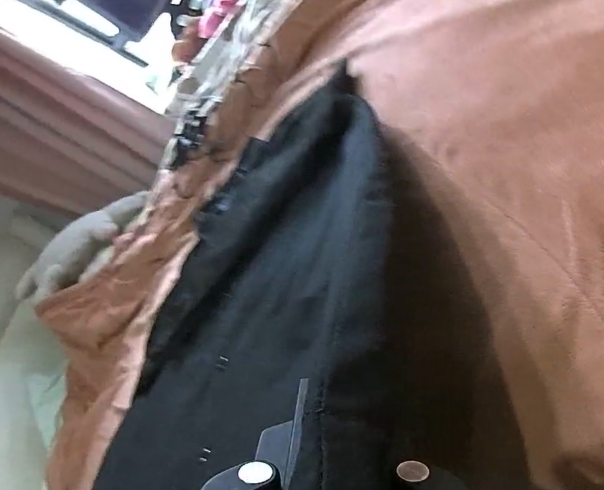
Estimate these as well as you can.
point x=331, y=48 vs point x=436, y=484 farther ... point x=331, y=48
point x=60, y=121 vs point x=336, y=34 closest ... point x=336, y=34
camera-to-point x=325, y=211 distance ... 33.7 centimeters
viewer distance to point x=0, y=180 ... 158.8 centimeters
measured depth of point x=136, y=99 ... 158.9 centimeters
